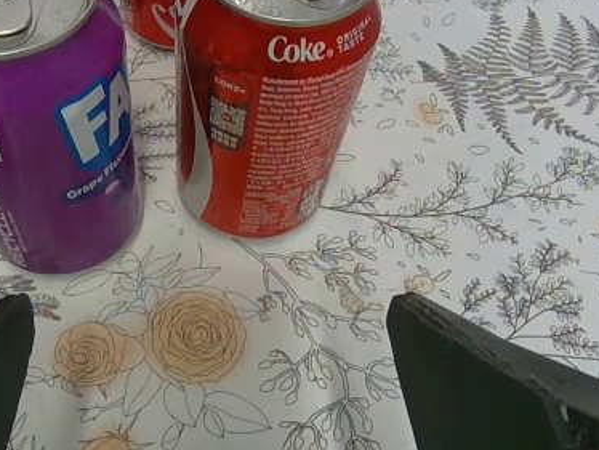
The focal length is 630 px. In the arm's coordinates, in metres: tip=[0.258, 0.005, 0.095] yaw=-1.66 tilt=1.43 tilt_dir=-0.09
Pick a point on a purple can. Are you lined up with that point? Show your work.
Purple can: at (13, 45)
Where the gripper would land, going straight down: (205, 415)
Offset right in the picture ≈ -0.053 m
Offset up in the picture ≈ 0.065 m
Picture right, in the arm's axes = (cos(yaw), sin(yaw)) = (cos(-1.66), sin(-1.66)) = (-0.089, -0.996)
Picture up, in the arm's axes = (-sin(yaw), cos(yaw)) = (0.996, -0.089)
Move = offset right × picture right + offset up × picture up = -0.053 × (-0.089, -0.996) + 0.065 × (0.996, -0.089) = (0.069, 0.047) m
New position = tip + move = (0.258, 0.005) + (0.069, 0.047) = (0.327, 0.052) m
Distance to move = √(0.069² + 0.047²) = 0.083 m
Lined up (within 0.02 m)? 0.083 ≥ 0.02, so no
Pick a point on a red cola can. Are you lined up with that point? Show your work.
Red cola can: at (266, 87)
Where the gripper would land, going straight down: (205, 415)
Offset right in the picture ≈ 0.016 m
Offset up in the picture ≈ 0.071 m
Picture right, in the arm's axes = (cos(yaw), sin(yaw)) = (cos(-1.66), sin(-1.66)) = (-0.089, -0.996)
Picture up, in the arm's axes = (-sin(yaw), cos(yaw)) = (0.996, -0.089)
Move = offset right × picture right + offset up × picture up = 0.016 × (-0.089, -0.996) + 0.071 × (0.996, -0.089) = (0.069, -0.022) m
New position = tip + move = (0.258, 0.005) + (0.069, -0.022) = (0.327, -0.017) m
Distance to move = √(0.069² + (-0.022)²) = 0.072 m
Lined up (within 0.02 m)? 0.072 ≥ 0.02, so no
